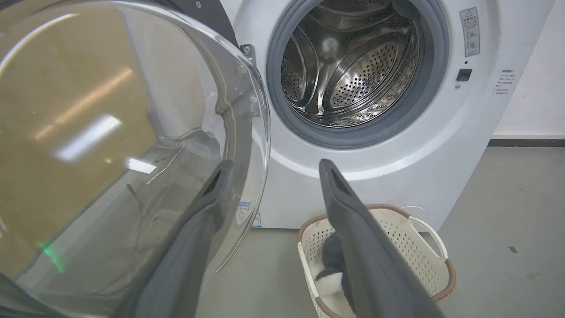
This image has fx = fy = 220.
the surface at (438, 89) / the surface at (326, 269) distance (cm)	46.6
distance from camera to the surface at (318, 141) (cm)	50.6
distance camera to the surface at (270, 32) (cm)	38.7
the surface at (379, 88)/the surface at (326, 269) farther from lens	surface at (379, 88)
